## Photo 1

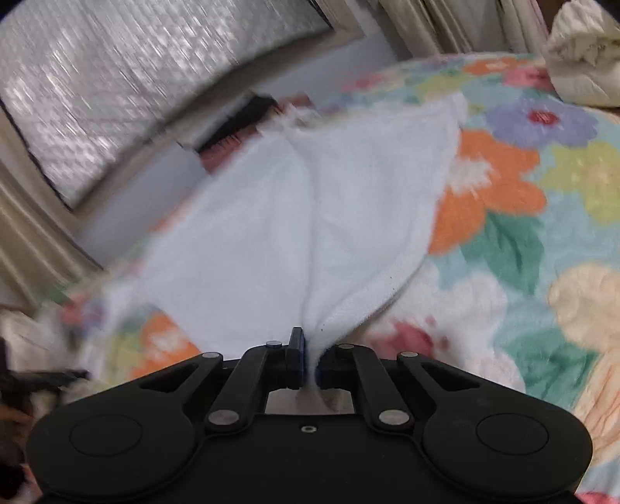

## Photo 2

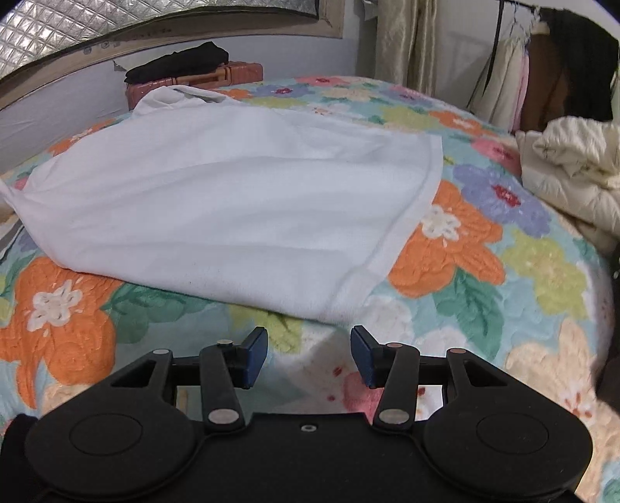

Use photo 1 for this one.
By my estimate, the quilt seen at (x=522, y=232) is 156 mm from the camera.
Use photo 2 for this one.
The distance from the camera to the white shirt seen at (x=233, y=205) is 251 mm.
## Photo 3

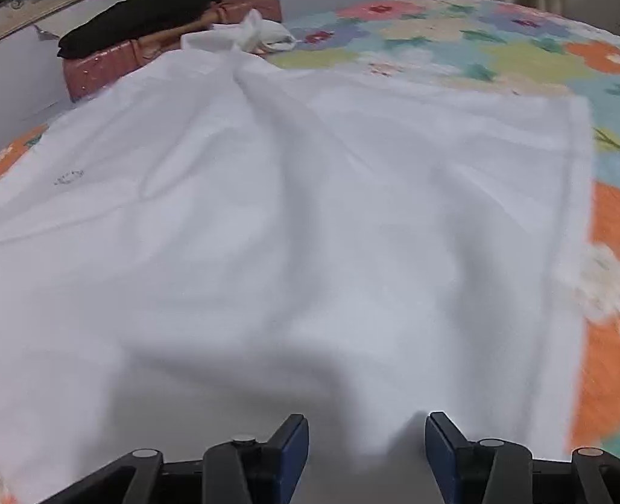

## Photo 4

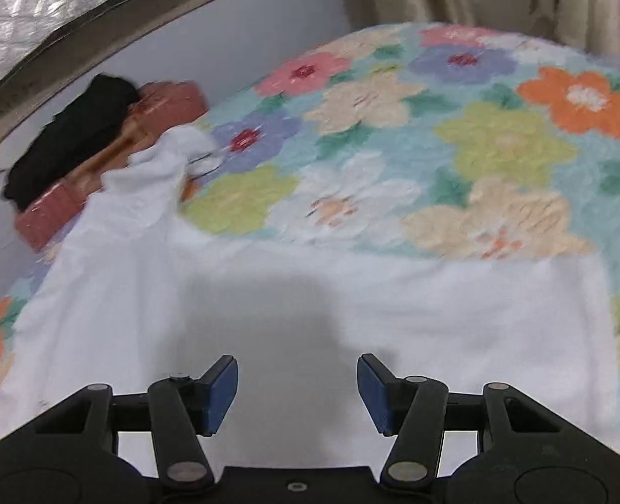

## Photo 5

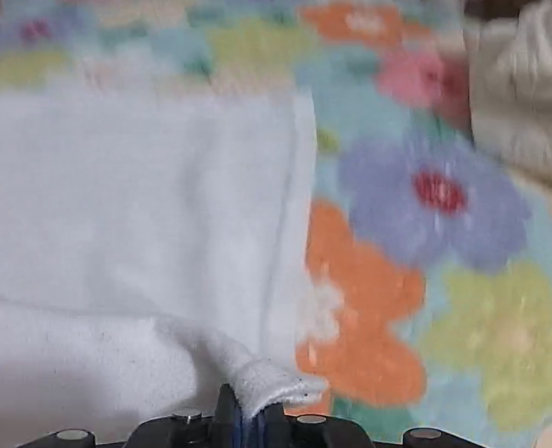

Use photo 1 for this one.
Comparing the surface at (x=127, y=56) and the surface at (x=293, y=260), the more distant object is the surface at (x=127, y=56).
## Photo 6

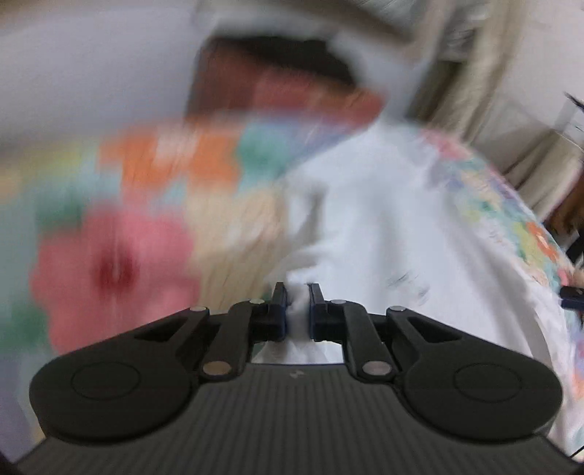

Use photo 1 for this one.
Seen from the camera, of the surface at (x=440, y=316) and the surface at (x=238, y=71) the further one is the surface at (x=238, y=71).
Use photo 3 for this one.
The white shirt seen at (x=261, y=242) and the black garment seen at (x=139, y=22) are 658 mm apart.
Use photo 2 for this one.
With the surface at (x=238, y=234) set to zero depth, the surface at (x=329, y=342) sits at -59 mm.
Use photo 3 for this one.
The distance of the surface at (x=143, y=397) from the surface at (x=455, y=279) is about 159 mm.
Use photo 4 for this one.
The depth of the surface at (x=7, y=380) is 312 mm.
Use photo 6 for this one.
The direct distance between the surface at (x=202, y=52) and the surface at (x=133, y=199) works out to 512 mm.
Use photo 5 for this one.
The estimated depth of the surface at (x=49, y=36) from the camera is 611 mm.
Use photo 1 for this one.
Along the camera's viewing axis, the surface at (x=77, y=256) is 906 mm out.
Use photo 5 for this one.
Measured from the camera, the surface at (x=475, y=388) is 266 mm away.
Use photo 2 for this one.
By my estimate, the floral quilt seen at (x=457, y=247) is 231 mm from the camera.
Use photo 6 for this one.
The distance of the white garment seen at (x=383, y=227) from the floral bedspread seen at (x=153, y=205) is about 257 mm.
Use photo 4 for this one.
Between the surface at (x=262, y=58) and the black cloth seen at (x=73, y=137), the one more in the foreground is the black cloth seen at (x=73, y=137).
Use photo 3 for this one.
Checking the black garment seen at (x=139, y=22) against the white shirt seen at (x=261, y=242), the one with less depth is the white shirt.
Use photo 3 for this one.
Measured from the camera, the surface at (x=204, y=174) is 329 mm away.
